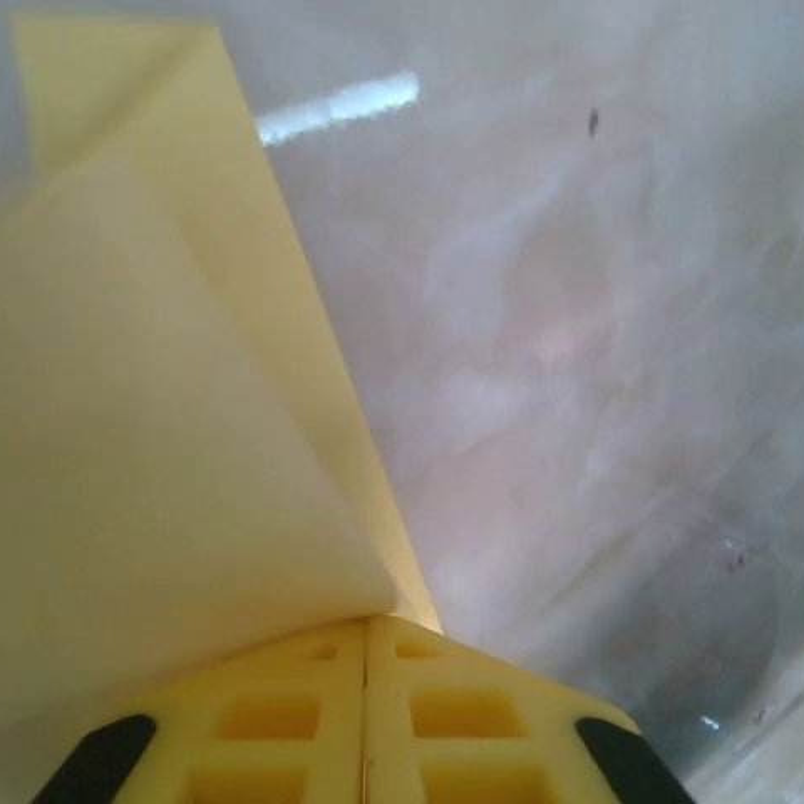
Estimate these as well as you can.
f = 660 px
Query: The paper @ (186, 129) sits on which side of the fingers, left or right? Answer in a sentence.
Result: Horizontally, the paper @ (186, 129) is offset from the gripper to the left.
Query: tell me up or down in the wrist image to point at the paper @ (186, 129)
Answer in a sentence.
Result: To point right at the paper @ (186, 129), the image-frame shift for the gripper is up.
